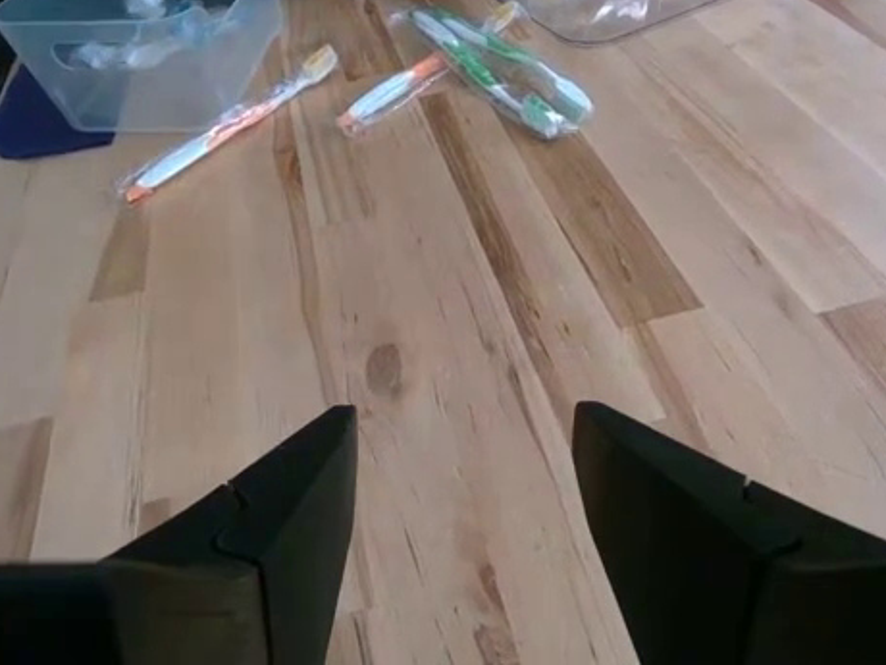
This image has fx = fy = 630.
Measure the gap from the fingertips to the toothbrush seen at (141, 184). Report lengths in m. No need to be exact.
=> 0.35 metres
